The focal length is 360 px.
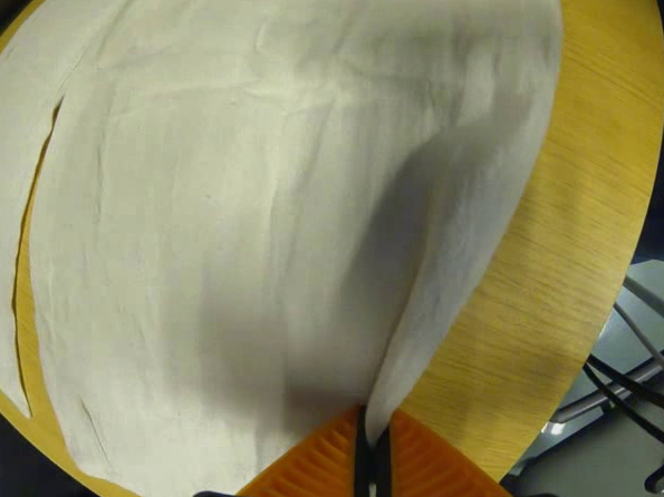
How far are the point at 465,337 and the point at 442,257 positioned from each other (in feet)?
0.127

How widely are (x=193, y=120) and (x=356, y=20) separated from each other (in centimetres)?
8.7

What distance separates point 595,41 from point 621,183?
9.1 cm

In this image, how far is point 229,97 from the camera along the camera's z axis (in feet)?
0.453

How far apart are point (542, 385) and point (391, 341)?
7.4cm

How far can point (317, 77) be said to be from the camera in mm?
131

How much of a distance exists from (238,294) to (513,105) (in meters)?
0.143

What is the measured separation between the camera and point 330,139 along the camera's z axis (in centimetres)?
13.1

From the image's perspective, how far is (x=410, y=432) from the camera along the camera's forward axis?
4.40 inches

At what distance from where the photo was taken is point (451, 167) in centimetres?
12.6

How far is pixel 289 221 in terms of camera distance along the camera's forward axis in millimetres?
136

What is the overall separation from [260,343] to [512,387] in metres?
0.111

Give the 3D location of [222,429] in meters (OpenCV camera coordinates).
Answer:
(-0.057, 0.100, 0.151)

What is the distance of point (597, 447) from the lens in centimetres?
35.1

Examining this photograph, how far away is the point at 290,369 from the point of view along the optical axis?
5.57 inches

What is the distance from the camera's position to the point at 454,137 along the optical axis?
126 millimetres

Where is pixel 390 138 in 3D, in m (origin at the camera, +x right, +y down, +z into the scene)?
(0.021, -0.048, 0.129)

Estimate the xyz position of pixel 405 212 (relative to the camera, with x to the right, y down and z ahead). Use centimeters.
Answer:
(2.7, -1.6, 13.1)
